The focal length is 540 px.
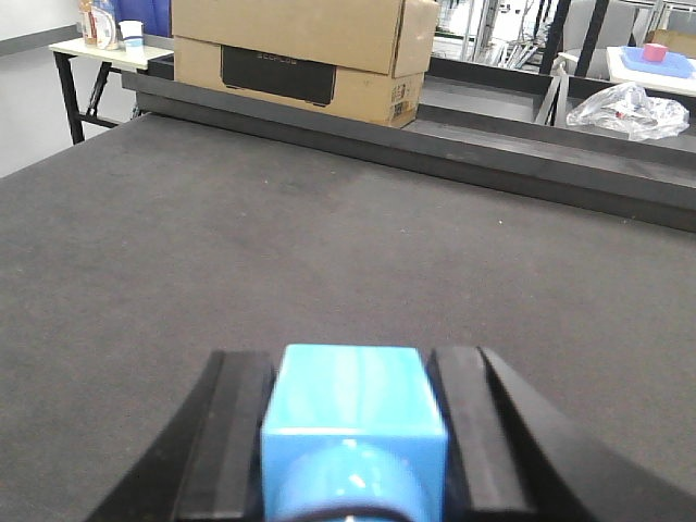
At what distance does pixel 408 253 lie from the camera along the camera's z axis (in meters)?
0.80

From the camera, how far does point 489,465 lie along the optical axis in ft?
0.26

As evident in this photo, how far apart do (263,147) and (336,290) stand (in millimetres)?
484

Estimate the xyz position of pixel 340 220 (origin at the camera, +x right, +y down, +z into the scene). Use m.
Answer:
(-0.010, -0.037, 0.863)

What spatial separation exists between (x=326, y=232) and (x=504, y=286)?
274mm

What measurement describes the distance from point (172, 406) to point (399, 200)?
0.54 metres

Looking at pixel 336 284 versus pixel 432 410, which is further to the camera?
pixel 336 284

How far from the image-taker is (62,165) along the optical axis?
95.7cm

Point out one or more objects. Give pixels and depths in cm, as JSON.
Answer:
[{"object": "light blue block", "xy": [355, 419], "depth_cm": 8.8}]

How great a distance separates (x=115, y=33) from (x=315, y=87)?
42.08 inches

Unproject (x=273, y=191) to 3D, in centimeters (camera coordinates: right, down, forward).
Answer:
(-12.7, -8.9, 92.8)

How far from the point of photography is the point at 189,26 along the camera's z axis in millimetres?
1098

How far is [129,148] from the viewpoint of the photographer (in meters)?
1.04

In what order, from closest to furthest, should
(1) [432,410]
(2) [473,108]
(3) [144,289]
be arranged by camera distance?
(1) [432,410]
(3) [144,289]
(2) [473,108]

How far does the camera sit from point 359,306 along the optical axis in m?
0.68

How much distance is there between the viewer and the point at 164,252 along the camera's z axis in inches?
29.55

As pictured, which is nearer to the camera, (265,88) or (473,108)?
(265,88)

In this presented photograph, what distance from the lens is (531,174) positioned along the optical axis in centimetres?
95.7
